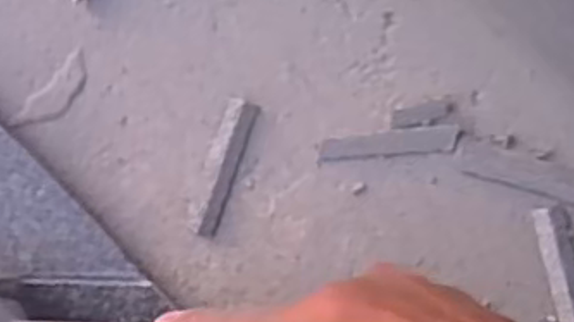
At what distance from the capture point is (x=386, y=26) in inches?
19.46

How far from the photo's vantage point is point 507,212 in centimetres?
48.8

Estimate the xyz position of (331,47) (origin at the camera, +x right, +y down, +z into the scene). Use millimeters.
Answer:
(23, -58, 497)

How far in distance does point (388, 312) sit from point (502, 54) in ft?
0.626

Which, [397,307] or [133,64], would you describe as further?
[133,64]

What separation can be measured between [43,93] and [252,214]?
126mm

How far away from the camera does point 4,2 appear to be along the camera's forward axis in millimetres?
512

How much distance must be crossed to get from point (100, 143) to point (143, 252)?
0.061 m

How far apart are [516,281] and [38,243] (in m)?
0.239

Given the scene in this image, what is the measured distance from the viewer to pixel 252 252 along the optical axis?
1.640ft

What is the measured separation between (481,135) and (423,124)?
3.0 centimetres

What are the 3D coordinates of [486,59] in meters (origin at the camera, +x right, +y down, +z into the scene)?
(0.100, -0.051, 0.486)

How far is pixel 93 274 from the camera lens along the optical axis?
1.590ft

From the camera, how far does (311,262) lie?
49.4 centimetres

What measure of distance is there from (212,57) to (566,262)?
205mm

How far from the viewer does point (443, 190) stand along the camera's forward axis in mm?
488

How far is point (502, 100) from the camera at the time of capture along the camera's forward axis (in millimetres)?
486

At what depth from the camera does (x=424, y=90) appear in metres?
0.488

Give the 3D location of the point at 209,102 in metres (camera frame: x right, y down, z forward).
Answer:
(-0.040, -0.030, 0.502)
